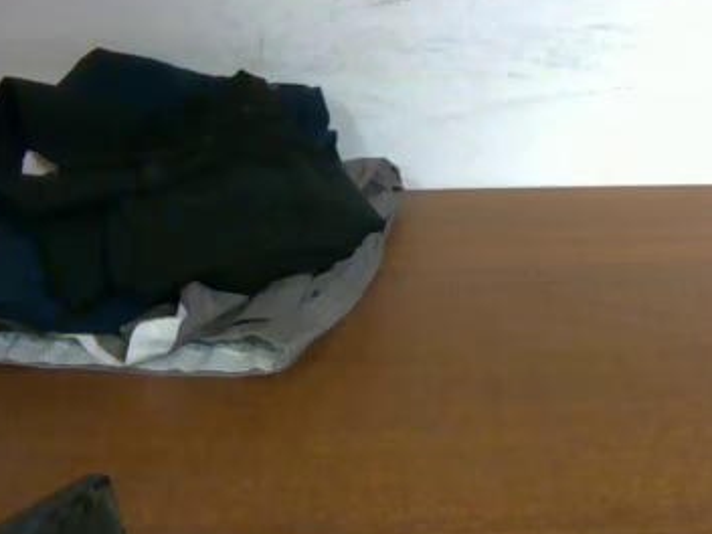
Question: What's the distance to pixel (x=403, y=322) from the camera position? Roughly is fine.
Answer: In this image, the depth of pixel (x=403, y=322) is roughly 43 cm.

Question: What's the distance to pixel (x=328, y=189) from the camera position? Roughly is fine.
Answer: In this image, the depth of pixel (x=328, y=189) is roughly 47 cm.

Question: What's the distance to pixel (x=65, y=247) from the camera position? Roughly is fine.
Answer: In this image, the depth of pixel (x=65, y=247) is roughly 43 cm.

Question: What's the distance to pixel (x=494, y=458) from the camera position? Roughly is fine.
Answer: In this image, the depth of pixel (x=494, y=458) is roughly 32 cm.

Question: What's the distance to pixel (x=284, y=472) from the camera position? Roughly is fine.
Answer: In this image, the depth of pixel (x=284, y=472) is roughly 33 cm.

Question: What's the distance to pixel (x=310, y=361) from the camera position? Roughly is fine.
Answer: In this image, the depth of pixel (x=310, y=361) is roughly 41 cm.

